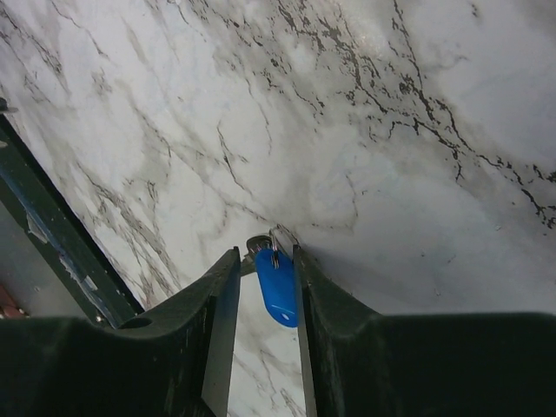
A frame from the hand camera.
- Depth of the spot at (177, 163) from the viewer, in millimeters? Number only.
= 171
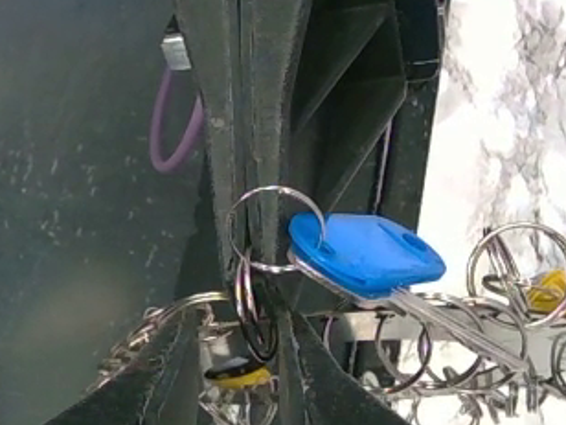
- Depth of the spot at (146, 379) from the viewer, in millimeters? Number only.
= 105
